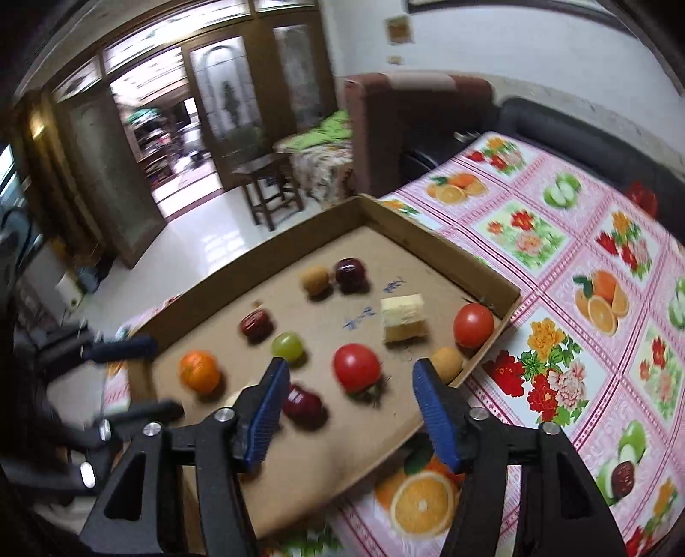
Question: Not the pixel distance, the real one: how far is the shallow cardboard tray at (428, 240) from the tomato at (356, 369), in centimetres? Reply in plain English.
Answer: The distance from the shallow cardboard tray at (428, 240) to the tomato at (356, 369) is 13.9 cm.

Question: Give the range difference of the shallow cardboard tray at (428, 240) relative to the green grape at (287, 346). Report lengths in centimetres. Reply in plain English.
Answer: Relative to the green grape at (287, 346), the shallow cardboard tray at (428, 240) is further back by 4.7 cm.

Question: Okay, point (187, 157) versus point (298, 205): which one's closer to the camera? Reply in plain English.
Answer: Weighing point (187, 157) against point (298, 205) for camera distance, the nearer is point (298, 205).

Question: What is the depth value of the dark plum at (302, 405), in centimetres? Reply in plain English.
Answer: The dark plum at (302, 405) lies at roughly 15.4 cm from the camera.

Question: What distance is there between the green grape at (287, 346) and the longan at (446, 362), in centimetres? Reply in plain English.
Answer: Measured in 3D, the distance from the green grape at (287, 346) to the longan at (446, 362) is 11.3 cm.

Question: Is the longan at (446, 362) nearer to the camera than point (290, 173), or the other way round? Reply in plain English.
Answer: Comparing how far point (290, 173) and the longan at (446, 362) are from the camera, the nearer is the longan at (446, 362).

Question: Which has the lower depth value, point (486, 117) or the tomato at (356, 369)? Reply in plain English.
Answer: Of point (486, 117) and the tomato at (356, 369), the lower depth value goes to the tomato at (356, 369).

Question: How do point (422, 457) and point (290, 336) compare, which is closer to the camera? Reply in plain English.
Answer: Of point (290, 336) and point (422, 457), the one nearer the lens is point (422, 457).

